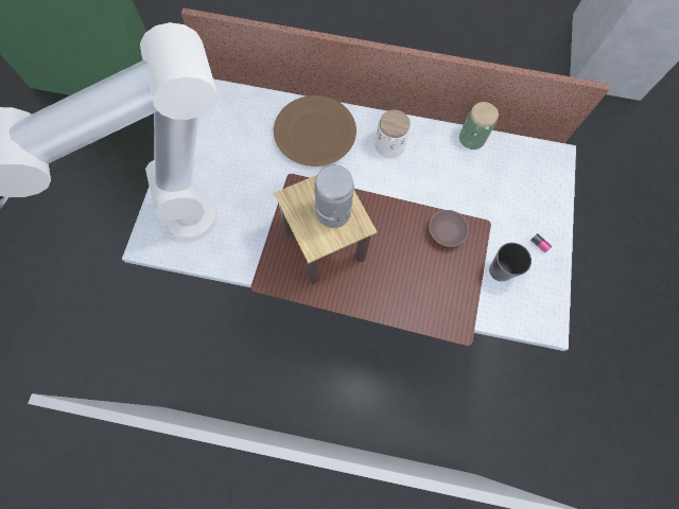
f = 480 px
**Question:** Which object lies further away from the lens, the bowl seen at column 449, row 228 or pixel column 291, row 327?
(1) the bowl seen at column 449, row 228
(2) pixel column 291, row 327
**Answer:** (2)

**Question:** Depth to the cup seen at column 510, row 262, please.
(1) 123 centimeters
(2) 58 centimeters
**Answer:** (1)

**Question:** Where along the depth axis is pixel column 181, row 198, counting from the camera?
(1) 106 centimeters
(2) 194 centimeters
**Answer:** (1)

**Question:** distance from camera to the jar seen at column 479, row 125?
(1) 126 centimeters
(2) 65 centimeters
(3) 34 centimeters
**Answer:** (1)

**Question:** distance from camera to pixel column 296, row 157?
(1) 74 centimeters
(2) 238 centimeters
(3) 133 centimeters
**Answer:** (3)

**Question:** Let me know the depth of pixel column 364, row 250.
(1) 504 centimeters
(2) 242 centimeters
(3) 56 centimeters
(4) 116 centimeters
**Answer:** (4)

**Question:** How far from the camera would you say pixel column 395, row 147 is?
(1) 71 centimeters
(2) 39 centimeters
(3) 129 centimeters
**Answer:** (3)

